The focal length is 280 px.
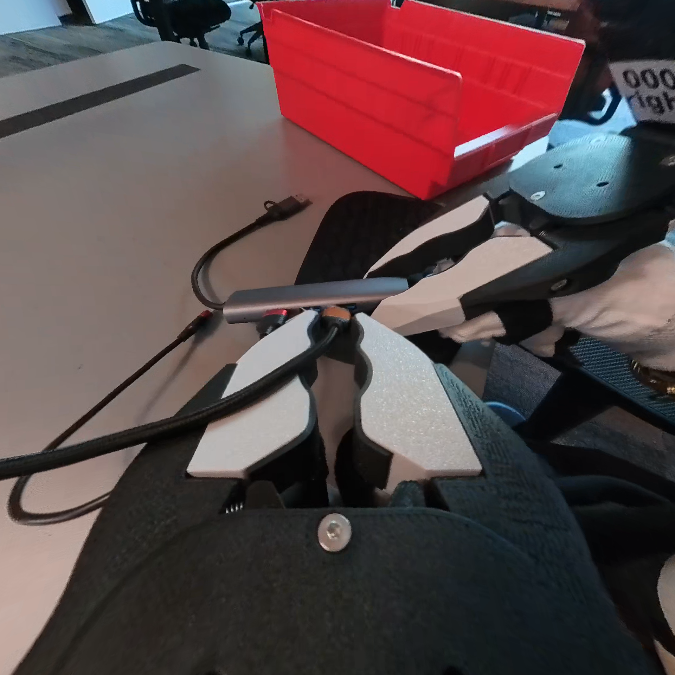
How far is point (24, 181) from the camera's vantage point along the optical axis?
0.28 metres

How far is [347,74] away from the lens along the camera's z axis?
272 millimetres

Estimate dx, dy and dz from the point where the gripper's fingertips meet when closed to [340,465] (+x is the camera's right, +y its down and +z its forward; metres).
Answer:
(0.002, 0.078, 0.007)

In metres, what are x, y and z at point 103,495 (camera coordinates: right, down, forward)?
(-0.114, 0.077, 0.138)

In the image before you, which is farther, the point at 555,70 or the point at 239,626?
the point at 555,70

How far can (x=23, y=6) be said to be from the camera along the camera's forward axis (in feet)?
9.32

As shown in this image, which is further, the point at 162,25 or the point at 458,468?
the point at 162,25

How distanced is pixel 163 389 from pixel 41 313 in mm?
113

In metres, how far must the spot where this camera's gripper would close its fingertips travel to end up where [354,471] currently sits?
0.08

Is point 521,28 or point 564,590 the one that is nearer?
point 564,590

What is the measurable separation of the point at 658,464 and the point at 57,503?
4.408 ft

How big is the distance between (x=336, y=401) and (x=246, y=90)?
0.53 metres

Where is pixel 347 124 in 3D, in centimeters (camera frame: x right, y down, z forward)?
(1.1, -23.4, 31.1)

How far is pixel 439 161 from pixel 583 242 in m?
0.19

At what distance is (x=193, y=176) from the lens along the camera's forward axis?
30.1 centimetres

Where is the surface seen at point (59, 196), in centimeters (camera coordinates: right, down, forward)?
(-26.5, -13.4, 27.0)

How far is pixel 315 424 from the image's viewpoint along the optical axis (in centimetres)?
7.5

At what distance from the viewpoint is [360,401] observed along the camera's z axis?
0.08m

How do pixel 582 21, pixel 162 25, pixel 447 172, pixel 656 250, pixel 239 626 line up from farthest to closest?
pixel 162 25
pixel 582 21
pixel 447 172
pixel 656 250
pixel 239 626

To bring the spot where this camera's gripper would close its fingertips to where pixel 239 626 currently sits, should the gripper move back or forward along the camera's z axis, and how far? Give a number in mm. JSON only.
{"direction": "back", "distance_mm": 104}

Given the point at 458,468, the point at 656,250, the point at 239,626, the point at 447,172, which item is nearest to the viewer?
the point at 239,626

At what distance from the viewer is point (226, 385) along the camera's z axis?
0.09 meters

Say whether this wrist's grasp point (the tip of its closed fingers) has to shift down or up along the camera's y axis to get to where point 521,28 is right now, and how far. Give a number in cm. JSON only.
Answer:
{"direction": "up", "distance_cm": 32.7}

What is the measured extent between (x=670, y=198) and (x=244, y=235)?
0.26 m

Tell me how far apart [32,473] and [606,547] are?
24.0cm

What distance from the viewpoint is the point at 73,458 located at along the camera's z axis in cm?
6.4

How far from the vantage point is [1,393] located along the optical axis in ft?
0.53
